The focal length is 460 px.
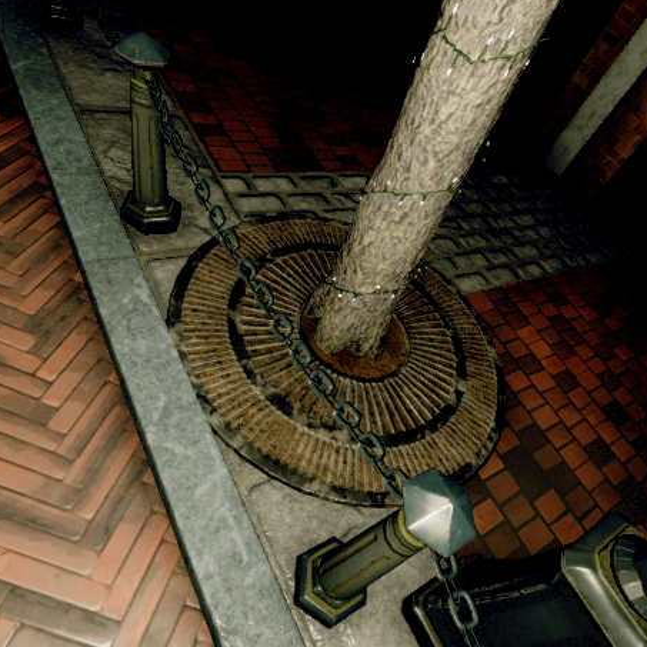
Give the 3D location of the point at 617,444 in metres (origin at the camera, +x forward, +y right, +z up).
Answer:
(2.58, 1.78, -0.73)

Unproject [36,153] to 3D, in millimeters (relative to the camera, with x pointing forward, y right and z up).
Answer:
(2794, -1606, 951)

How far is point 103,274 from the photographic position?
2.20 m

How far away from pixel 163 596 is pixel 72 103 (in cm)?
279

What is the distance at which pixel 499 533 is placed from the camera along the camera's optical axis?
1988 millimetres

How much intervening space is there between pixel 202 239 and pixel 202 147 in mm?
861

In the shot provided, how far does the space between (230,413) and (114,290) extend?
2.60 ft

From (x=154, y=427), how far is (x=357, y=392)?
917 millimetres

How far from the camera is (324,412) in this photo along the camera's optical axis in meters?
2.09

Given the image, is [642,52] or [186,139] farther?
[642,52]

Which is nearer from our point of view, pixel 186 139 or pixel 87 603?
pixel 87 603

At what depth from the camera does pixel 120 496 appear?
1.77m

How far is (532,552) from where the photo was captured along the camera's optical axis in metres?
1.97

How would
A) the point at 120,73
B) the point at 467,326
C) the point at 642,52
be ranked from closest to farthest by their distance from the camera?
the point at 467,326 → the point at 120,73 → the point at 642,52

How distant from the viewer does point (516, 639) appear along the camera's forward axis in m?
1.27

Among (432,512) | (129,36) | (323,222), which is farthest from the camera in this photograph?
(323,222)

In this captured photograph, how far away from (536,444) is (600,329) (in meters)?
1.45

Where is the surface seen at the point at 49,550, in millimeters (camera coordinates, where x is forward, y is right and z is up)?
(1598, -927, -779)

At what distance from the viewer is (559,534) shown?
2070 millimetres

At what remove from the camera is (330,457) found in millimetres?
1950

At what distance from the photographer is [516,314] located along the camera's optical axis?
308 cm

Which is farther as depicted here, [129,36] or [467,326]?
[467,326]

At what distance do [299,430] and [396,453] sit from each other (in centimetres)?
47
